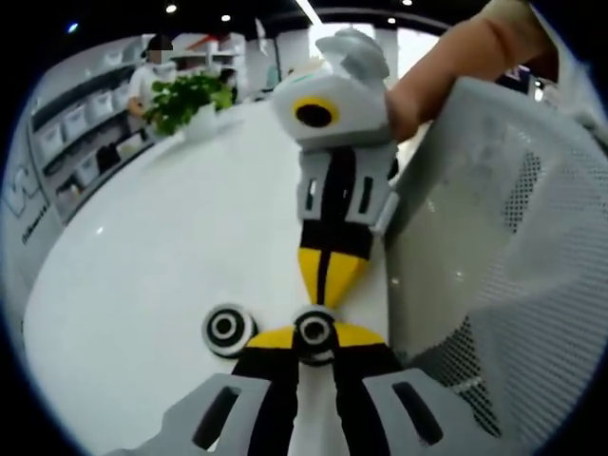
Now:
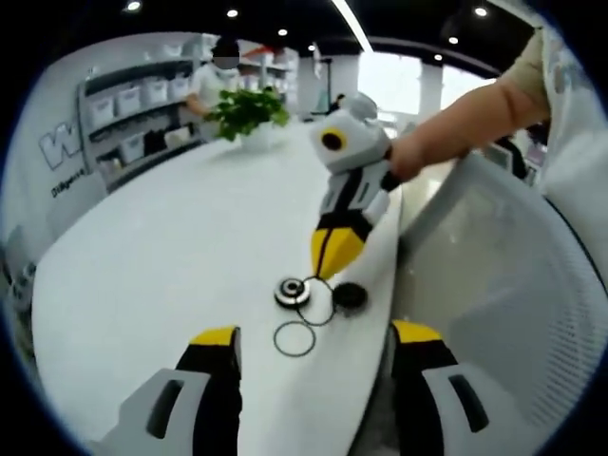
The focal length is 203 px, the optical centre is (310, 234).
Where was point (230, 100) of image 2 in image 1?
[165, 91]
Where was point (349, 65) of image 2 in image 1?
[298, 39]
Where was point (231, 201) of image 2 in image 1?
[167, 203]
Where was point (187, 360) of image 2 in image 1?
on the gripper
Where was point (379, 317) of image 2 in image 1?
hidden
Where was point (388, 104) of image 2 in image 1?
hidden
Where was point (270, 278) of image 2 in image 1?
[206, 305]
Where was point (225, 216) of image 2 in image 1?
[159, 223]
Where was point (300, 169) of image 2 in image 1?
[247, 146]
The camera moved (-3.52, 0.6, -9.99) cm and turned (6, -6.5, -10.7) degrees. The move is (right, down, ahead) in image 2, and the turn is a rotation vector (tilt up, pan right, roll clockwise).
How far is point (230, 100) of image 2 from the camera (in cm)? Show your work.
Match in image 1: (165, 91)
Lens distortion: too large to triangulate
Depth by eye ≈ 67.2 cm
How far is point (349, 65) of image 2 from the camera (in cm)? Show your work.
Match in image 1: (298, 39)
Lens distortion: too large to triangulate
Depth by eye ≈ 312.2 cm
